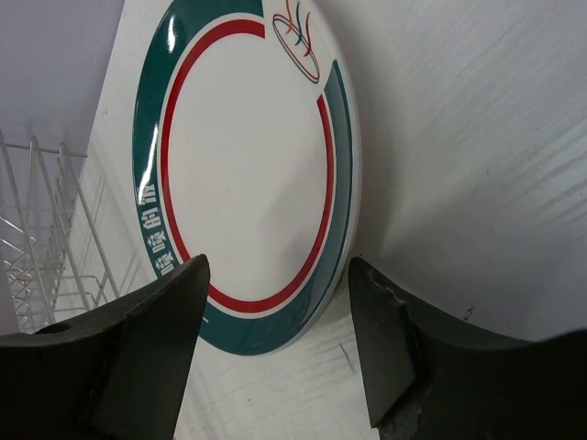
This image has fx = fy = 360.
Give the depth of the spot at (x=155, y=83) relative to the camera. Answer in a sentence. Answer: From the lens, the spot at (x=155, y=83) is about 0.243 metres away.
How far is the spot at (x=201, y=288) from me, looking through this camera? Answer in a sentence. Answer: From the lens, the spot at (x=201, y=288) is about 0.135 metres away.
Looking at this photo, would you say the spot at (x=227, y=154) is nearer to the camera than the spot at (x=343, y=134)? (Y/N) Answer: N
